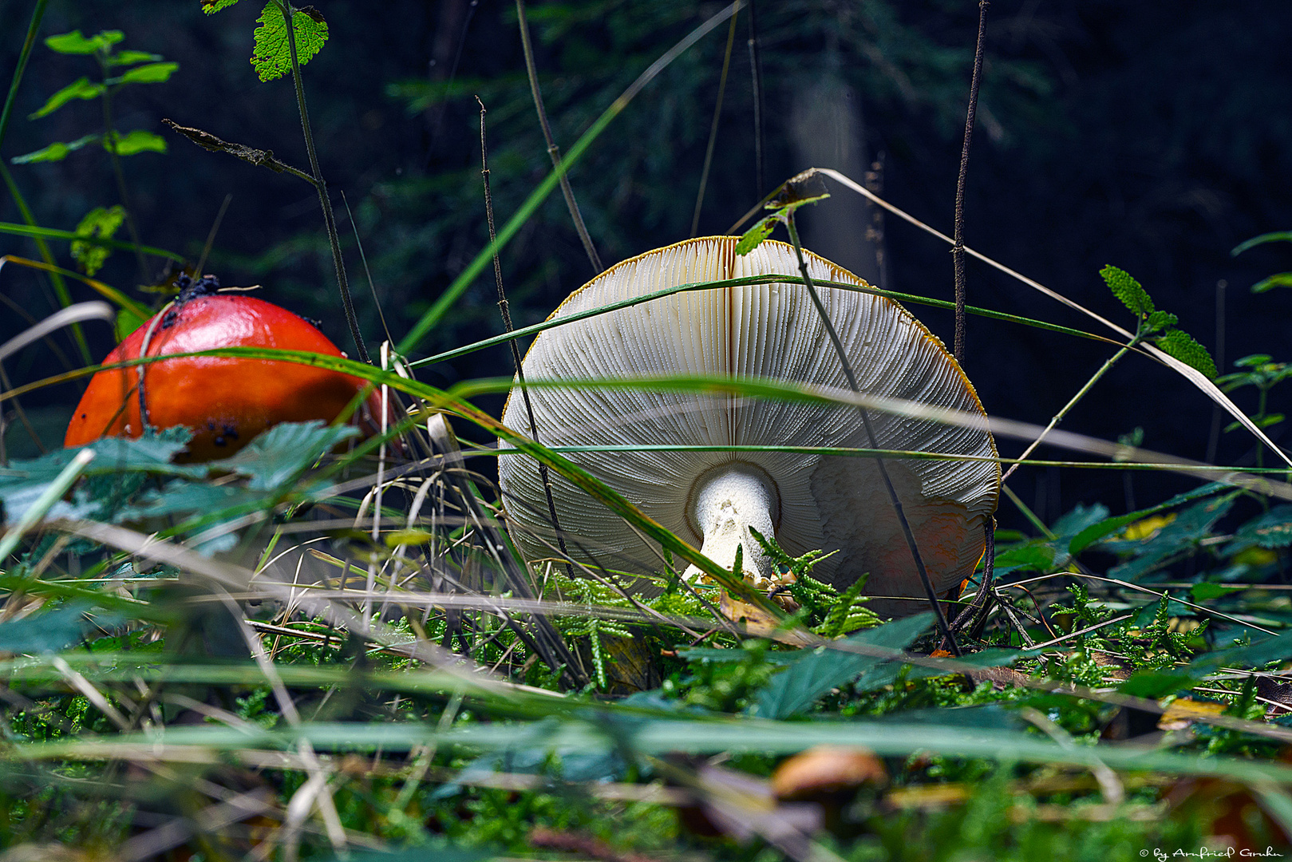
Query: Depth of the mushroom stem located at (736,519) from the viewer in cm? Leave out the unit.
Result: 26.2
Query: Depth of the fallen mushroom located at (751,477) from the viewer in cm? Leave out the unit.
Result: 27.1
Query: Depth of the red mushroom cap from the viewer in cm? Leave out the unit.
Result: 26.3
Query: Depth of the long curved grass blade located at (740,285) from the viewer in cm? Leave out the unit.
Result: 22.6
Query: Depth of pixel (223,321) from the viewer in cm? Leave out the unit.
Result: 27.1
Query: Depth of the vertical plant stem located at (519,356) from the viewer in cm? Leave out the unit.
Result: 23.4
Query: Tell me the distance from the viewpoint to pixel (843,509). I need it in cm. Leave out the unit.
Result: 27.3
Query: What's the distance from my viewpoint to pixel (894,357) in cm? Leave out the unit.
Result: 23.8
